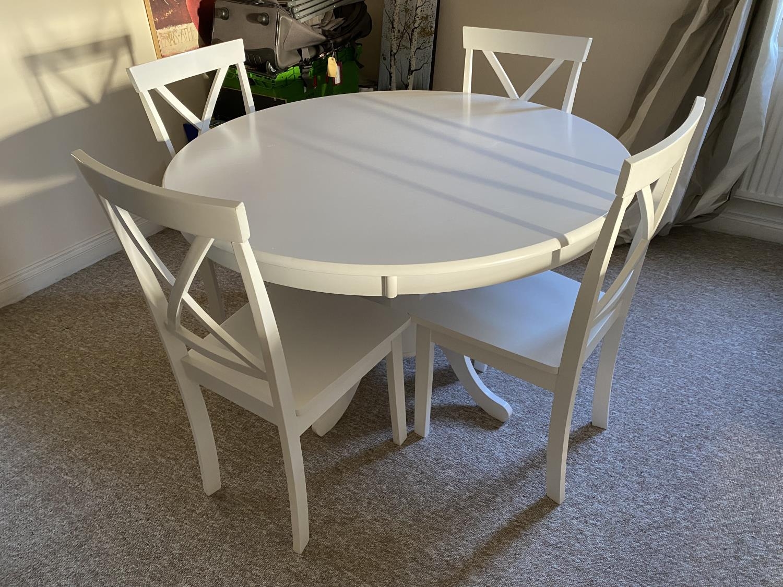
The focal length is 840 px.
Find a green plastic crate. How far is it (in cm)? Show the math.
Position in the image: (295, 82)
Opposite edges: (225, 87), (358, 71)
Span in pixels = √((358 - 225)² + (87 - 71)²) = 134 px
Actual span ≈ 47.6 cm
Depth = focal length · actual span / span in pixels = 840 · 47.6 / 134 = 298.4 cm
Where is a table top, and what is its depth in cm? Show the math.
Position in the image: (408, 189)
Opposite edges: (164, 182), (612, 189)
Span in pixels = √((612 - 164)² + (189 - 182)²) = 448 px
Actual span ≈ 92.4 cm
Depth = focal length · actual span / span in pixels = 840 · 92.4 / 448 = 173.2 cm
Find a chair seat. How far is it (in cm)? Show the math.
Position in the image: (306, 341)
Opposite edges: (187, 364), (408, 319)
Span in pixels = √((408 - 187)² + (364 - 319)²) = 226 px
Actual span ≈ 46.9 cm
Depth = focal length · actual span / span in pixels = 840 · 46.9 / 226 = 174.3 cm
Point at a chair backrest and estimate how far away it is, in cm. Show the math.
Position in the image: (652, 207)
Opposite edges: (568, 367), (699, 97)
Span in pixels = √((699 - 568)² + (367 - 97)²) = 300 px
Actual span ≈ 56.9 cm
Depth = focal length · actual span / span in pixels = 840 · 56.9 / 300 = 159.3 cm
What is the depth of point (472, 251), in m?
1.503
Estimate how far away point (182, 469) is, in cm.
196.1
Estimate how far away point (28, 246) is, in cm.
258.6
